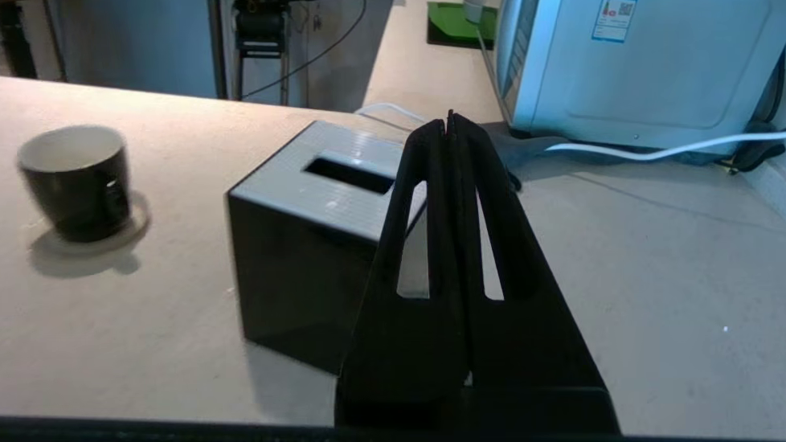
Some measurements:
**Question:** Estimate the actual length of the cup. (in mm)
**Answer:** 121 millimeters.

